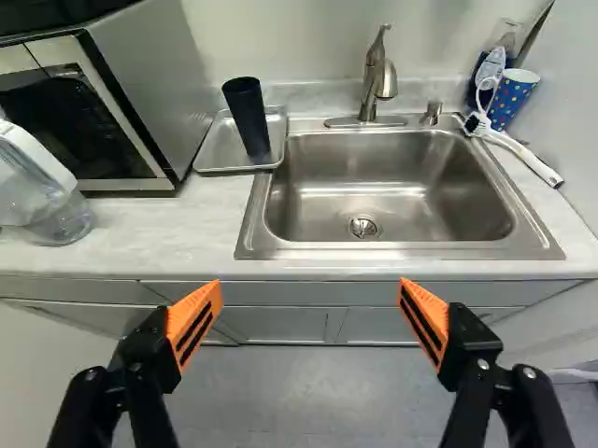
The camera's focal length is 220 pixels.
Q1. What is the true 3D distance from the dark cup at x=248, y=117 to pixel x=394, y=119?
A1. 45.5 centimetres

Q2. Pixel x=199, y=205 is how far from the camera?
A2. 52.5 centimetres

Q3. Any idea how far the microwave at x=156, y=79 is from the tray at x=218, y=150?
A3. 21.9 centimetres

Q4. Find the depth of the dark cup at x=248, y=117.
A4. 52.9 centimetres

